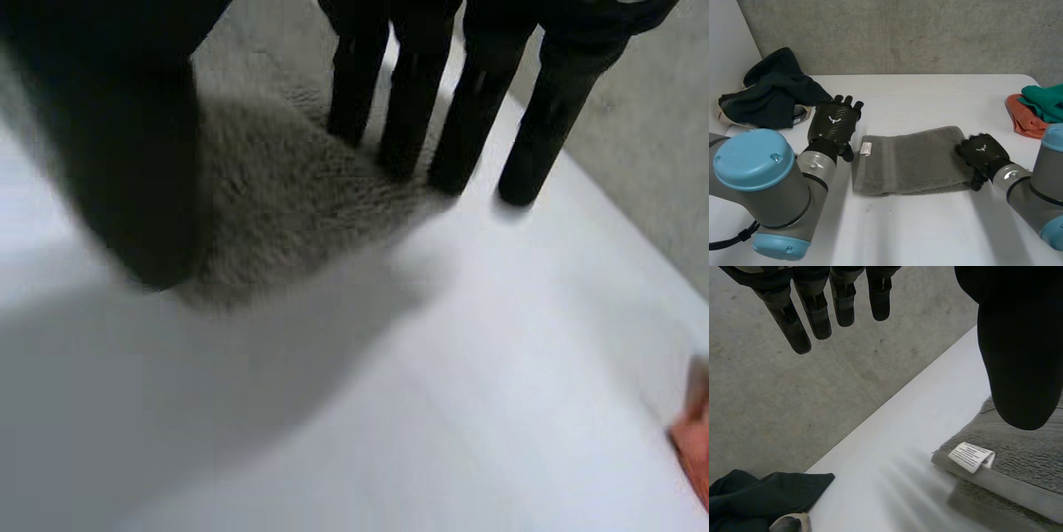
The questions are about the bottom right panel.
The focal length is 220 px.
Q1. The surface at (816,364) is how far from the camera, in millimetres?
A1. 649 millimetres

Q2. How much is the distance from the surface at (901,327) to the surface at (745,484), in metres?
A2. 0.636 metres

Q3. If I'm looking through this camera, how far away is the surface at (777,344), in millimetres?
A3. 609 millimetres

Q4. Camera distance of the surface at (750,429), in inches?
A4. 23.7 inches

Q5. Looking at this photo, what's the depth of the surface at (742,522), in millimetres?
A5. 331 millimetres

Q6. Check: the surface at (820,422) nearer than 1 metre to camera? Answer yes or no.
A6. yes

